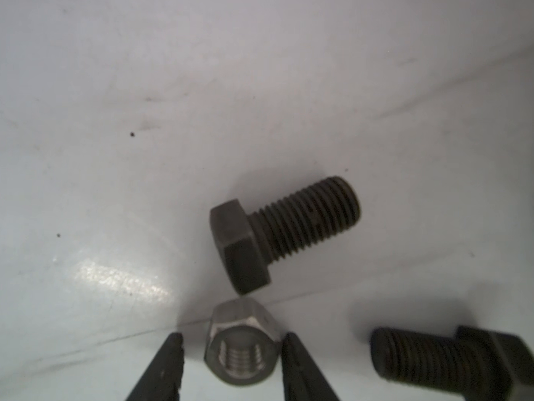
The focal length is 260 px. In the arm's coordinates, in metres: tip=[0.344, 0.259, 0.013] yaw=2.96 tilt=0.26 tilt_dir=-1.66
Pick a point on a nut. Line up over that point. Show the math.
Nut: at (241, 353)
Spot straight below the gripper: (232, 351)
Offset right in the image ~ 0.003 m
Offset up in the image ~ 0.005 m
Image right, in the arm's axes = (cos(yaw), sin(yaw)) = (cos(2.96), sin(2.96)) = (-0.984, 0.181)
Image up, in the arm's axes = (-sin(yaw), cos(yaw)) = (-0.181, -0.984)
Move = offset right * image right + offset up * image up = 0.003 * (-0.984, 0.181) + 0.005 * (-0.181, -0.984) = (-0.004, -0.004) m
New position = tip + move = (0.344, 0.259) + (-0.004, -0.004) = (0.340, 0.255) m
Length of the move = sqrt((-0.004)**2 + (-0.004)**2) = 0.006 m
Lined up already (within 0.02 m)? 0.006 < 0.02, so yes
